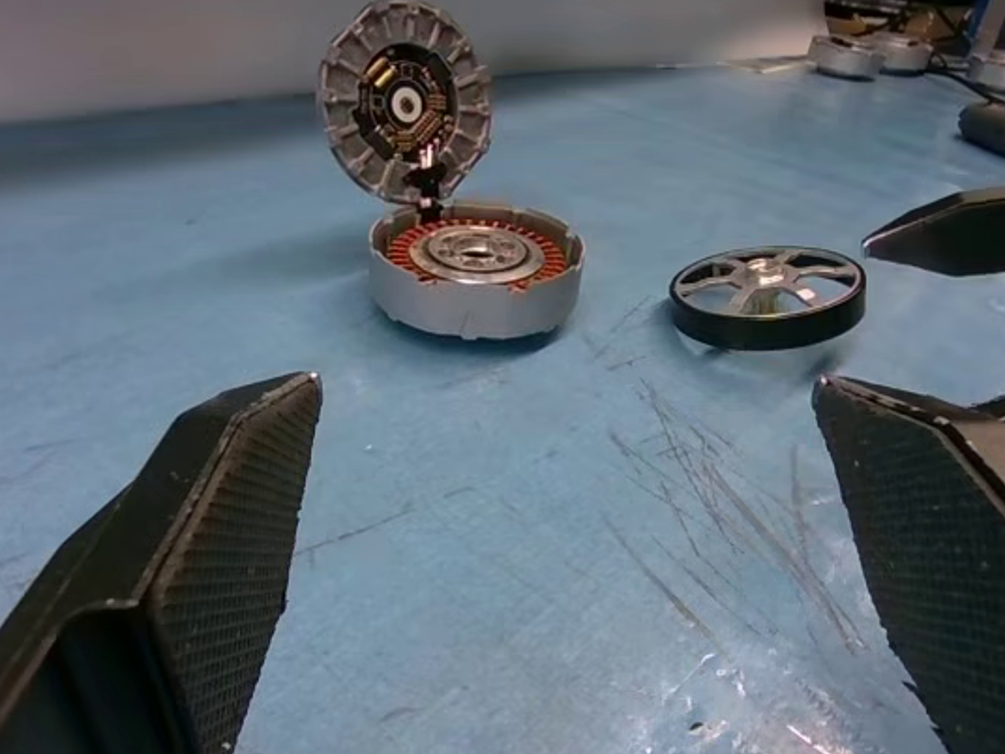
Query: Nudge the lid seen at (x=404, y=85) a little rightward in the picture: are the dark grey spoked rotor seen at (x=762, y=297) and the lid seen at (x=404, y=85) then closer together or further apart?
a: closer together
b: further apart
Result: a
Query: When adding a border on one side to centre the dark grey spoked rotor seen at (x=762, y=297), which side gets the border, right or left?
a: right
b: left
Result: a
